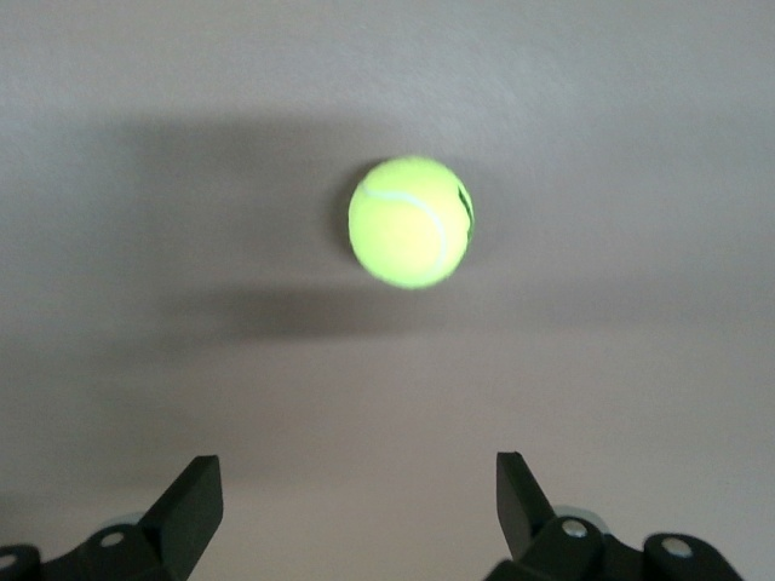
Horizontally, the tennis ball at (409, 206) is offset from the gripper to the right.
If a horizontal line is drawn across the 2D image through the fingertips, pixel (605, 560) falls below it.
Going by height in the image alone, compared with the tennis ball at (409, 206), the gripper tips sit lower.
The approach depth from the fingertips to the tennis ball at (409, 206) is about 3 inches.
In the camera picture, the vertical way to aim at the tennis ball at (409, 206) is up.
